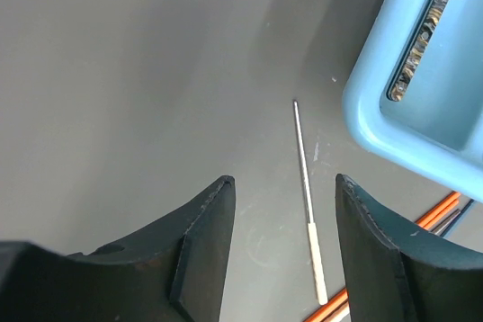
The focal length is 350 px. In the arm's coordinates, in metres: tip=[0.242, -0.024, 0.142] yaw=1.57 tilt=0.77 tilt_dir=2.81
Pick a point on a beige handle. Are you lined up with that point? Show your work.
Beige handle: at (314, 243)
Spot straight below the gripper: (236, 139)
Gap right in the image ≈ 0.065 m
Gap up in the image ≈ -0.095 m
Image right, in the arm's axes = (cos(yaw), sin(yaw)) = (cos(1.57), sin(1.57)) = (0.001, 1.000)
Image up, in the arm's axes = (-sin(yaw), cos(yaw)) = (-1.000, 0.001)
Move = gap right × image right + gap up × image up = 0.065 × (0.001, 1.000) + (-0.095) × (-1.000, 0.001) = (0.095, 0.065) m
New position = tip + move = (0.242, -0.024) + (0.095, 0.065) = (0.337, 0.041) m
Length of the move = √(0.095² + 0.065²) = 0.115 m
Lined up (within 0.02 m)? 0.115 ≥ 0.02, so no
